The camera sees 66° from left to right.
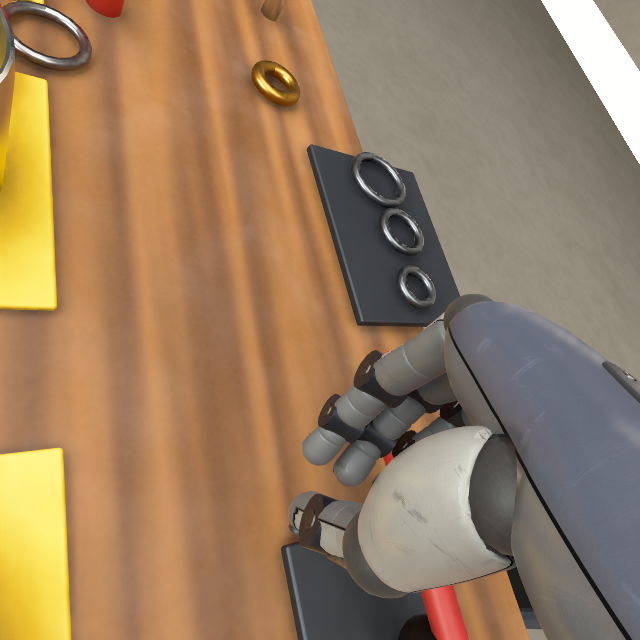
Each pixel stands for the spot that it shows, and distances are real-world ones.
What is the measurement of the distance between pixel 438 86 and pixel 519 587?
8.699ft

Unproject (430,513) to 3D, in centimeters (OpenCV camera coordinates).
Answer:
(2.2, 3.8, 9.6)

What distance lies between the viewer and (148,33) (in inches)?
14.97

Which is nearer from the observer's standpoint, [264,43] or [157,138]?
[157,138]

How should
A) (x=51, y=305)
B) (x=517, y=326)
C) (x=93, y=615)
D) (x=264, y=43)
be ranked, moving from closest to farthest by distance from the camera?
(x=517, y=326), (x=93, y=615), (x=51, y=305), (x=264, y=43)

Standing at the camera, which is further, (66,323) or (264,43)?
(264,43)

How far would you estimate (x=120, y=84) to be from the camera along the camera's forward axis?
34.2 centimetres

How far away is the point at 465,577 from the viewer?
0.325 feet

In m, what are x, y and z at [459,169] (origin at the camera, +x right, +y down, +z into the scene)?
(0.706, -0.762, 2.471)

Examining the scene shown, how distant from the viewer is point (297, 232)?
37.2 cm

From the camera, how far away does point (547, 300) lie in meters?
2.364

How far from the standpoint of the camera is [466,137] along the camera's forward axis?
8.816 ft

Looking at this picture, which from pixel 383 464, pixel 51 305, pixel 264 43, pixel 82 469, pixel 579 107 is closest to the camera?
pixel 82 469

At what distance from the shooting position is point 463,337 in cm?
12.2

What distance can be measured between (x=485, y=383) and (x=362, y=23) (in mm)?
2978

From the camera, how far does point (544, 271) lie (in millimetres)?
2483

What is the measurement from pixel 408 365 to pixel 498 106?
3.508 m

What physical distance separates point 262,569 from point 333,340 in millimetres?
152

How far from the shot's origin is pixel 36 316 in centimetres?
24.4

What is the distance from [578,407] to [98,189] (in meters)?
0.291

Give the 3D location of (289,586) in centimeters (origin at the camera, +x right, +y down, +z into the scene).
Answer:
(-1.6, 13.6, 24.9)

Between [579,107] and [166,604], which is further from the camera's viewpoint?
[579,107]

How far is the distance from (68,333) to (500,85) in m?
3.775
